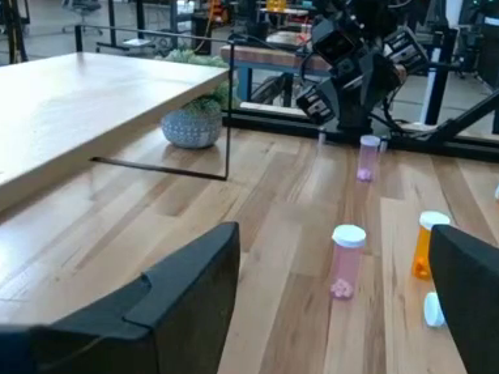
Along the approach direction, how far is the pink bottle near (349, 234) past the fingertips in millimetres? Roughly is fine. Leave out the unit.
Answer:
213
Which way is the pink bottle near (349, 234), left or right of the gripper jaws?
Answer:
right
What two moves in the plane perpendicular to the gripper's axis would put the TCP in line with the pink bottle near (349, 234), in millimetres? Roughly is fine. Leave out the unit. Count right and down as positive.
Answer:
26, 113
